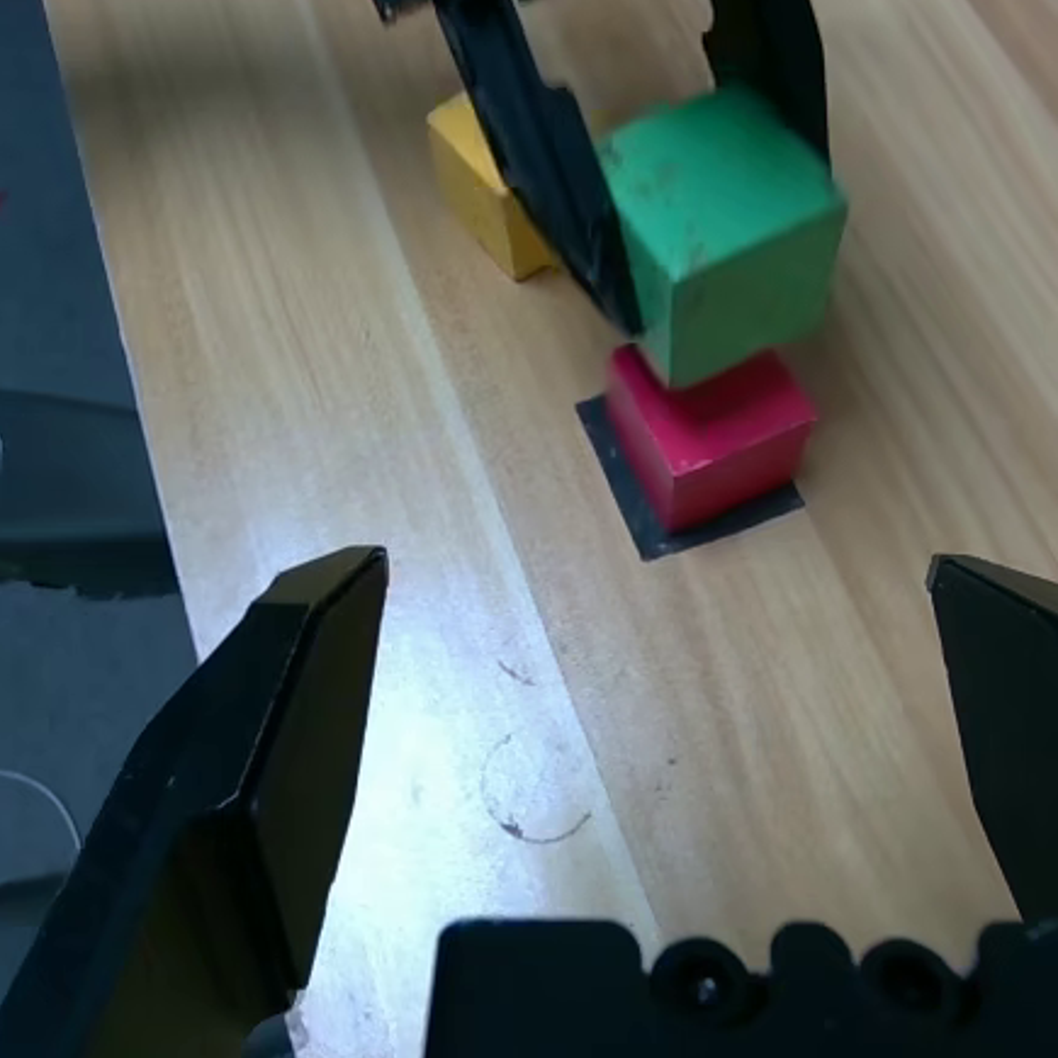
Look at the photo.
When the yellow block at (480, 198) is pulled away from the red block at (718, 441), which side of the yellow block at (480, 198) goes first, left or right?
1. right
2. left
2

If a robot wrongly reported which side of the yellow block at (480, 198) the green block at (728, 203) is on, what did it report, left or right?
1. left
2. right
1

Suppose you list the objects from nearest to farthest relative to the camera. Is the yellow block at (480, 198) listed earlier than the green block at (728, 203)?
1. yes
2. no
2

